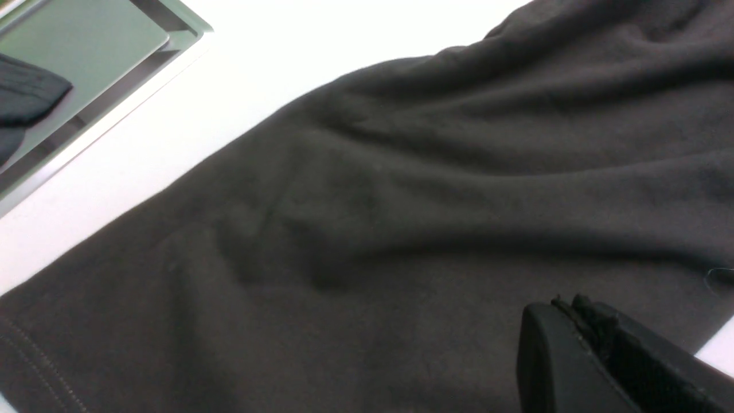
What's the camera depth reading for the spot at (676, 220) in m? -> 0.268m.
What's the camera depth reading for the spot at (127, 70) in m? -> 0.316m.
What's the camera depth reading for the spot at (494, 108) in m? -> 0.301m.
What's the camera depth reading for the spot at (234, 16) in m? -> 0.334m.
